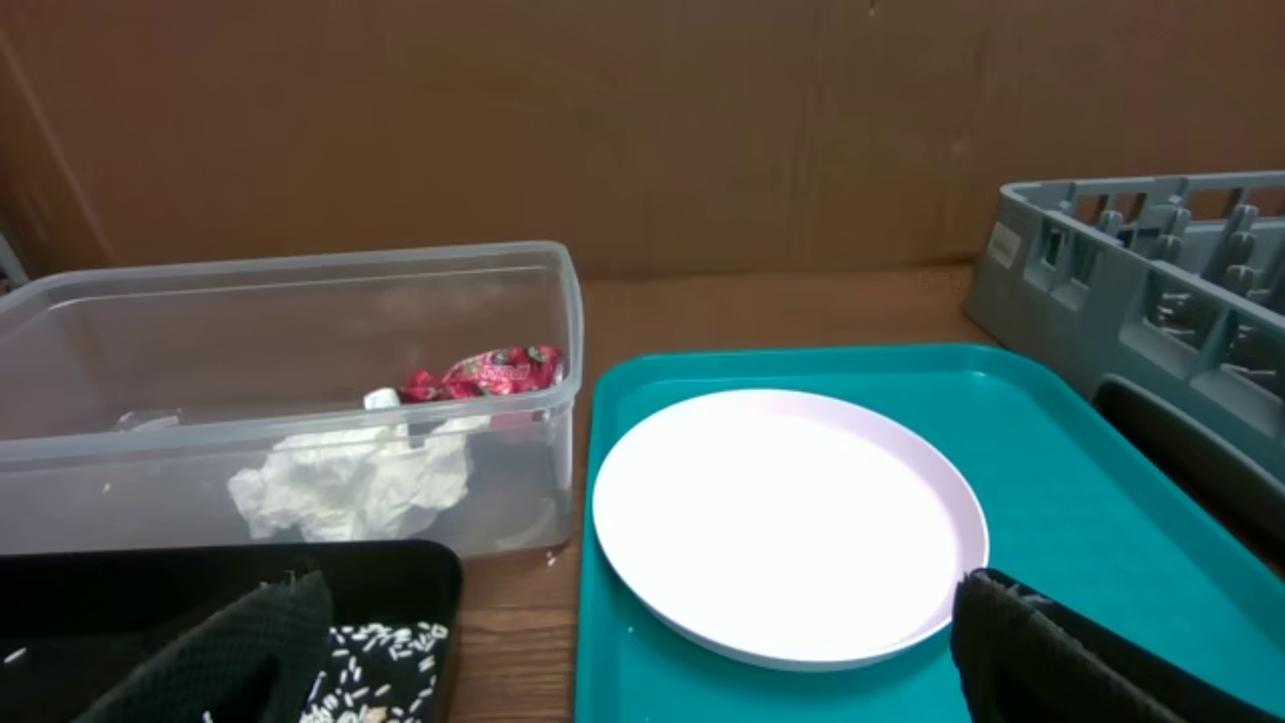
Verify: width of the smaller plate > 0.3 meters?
no
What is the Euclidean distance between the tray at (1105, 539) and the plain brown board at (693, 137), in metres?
About 0.413 meters.
